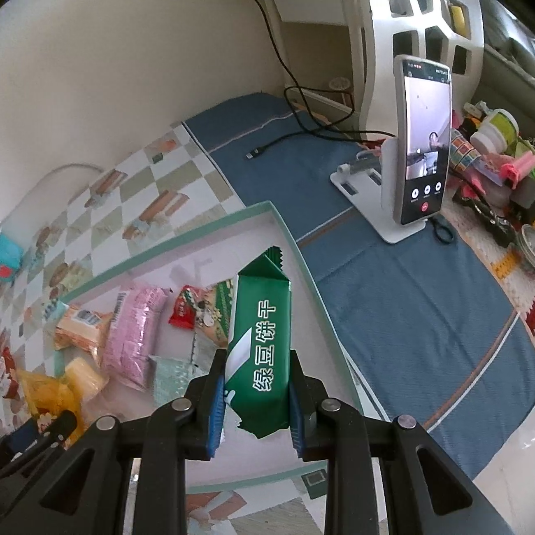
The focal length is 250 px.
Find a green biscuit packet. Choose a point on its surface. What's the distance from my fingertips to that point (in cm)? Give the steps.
Where the fingertips would meet: pixel (254, 359), depth ≈ 12.9 cm
Green biscuit packet: pixel (260, 318), depth ≈ 10.3 cm
Forward = object depth − fingertip depth = 10.3 − 12.9 = -2.6 cm
Right of the fingertips ≈ 0.2 cm
Down from the fingertips ≈ -2.5 cm
Distance = √(forward² + right² + down²) = √((-2.6)² + 0.2² + (-2.5)²) = 3.6 cm
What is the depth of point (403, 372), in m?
0.173
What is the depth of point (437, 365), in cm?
16.6
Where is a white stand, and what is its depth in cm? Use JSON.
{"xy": [370, 192], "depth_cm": 24.6}
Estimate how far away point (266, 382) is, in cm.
9.3
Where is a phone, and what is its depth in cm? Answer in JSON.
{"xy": [420, 166], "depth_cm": 16.4}
